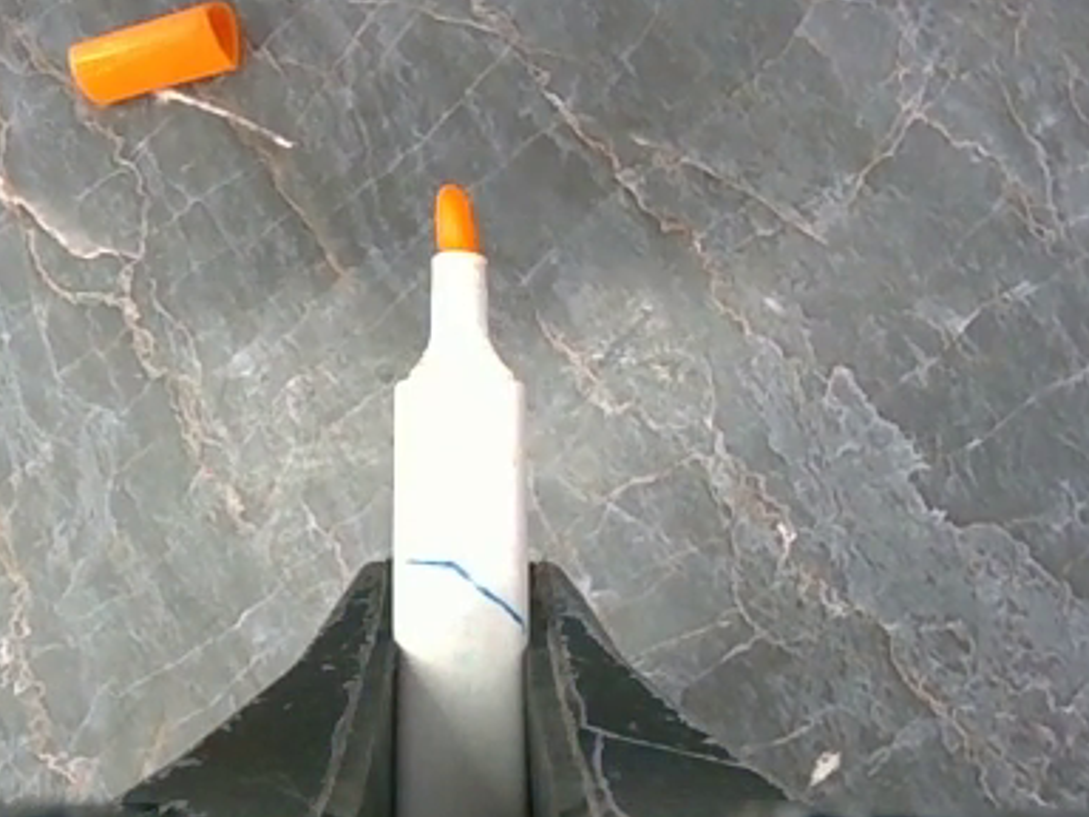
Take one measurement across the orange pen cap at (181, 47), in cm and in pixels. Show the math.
Real span ≈ 3.2 cm
Edge pixels: (75, 78), (239, 31)
Span in pixels = √((239 − 75)² + (78 − 31)²) = 171 px
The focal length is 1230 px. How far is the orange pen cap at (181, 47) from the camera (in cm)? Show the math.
Distance = focal length × real span ÷ span in pixels = 1230 × 3.2 ÷ 171 = 23.0 cm
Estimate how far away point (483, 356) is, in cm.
12.0
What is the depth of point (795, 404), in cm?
19.1
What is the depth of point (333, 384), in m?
0.215
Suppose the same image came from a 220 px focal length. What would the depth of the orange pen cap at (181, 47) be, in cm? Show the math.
Distance = focal length × real span ÷ span in pixels = 220 × 3.2 ÷ 171 = 4.1 cm
